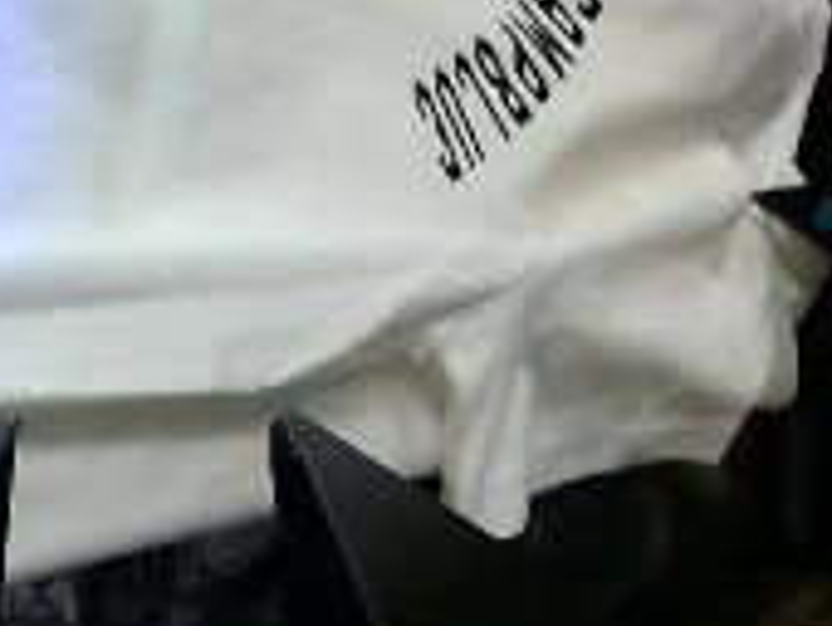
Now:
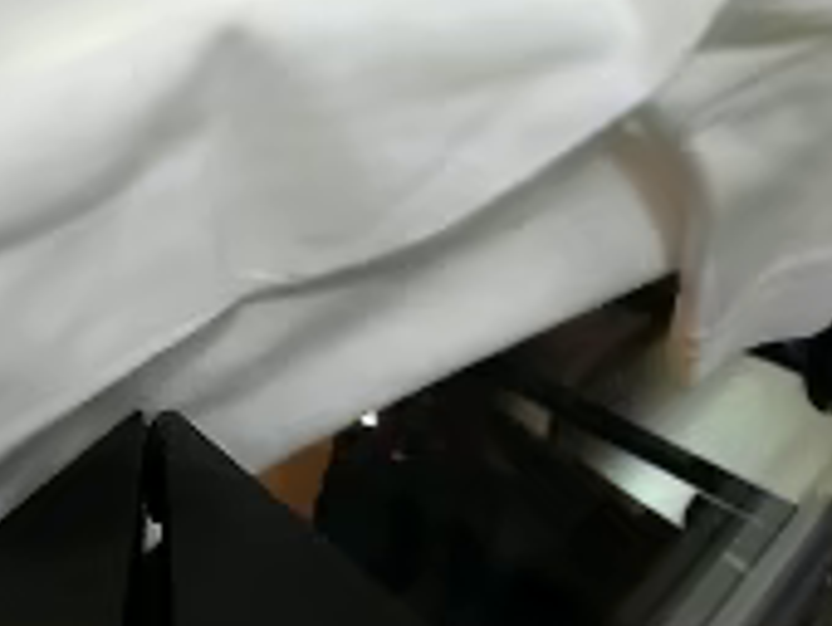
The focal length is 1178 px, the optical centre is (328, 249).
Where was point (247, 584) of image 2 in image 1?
on the gripper
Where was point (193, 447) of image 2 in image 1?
on the gripper
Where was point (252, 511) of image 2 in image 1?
on the gripper
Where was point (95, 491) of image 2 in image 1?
on the gripper
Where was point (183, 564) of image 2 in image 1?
on the gripper
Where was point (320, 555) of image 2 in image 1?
on the gripper
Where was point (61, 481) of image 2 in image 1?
on the gripper
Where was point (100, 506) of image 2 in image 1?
on the gripper
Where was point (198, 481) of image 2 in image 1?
on the gripper
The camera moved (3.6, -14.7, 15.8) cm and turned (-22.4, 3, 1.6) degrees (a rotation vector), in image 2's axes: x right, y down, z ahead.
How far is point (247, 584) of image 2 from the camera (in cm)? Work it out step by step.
In image 1: it moves with the camera, so can't triangulate
Depth by eye: about 10.9 cm
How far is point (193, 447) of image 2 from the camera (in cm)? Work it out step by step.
In image 1: it moves with the camera, so can't triangulate
Depth by eye: about 14.5 cm
